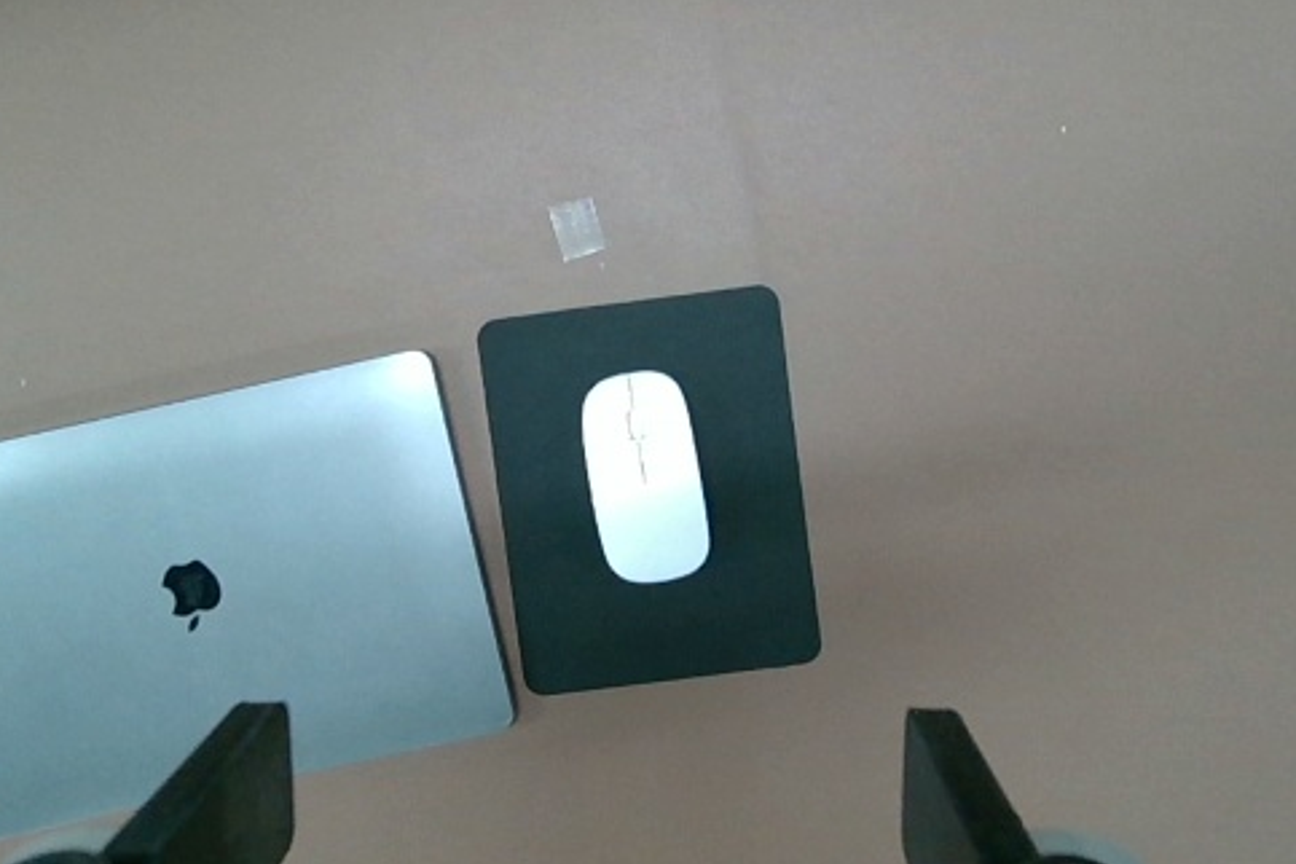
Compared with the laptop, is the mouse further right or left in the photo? Right.
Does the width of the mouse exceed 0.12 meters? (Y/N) N.
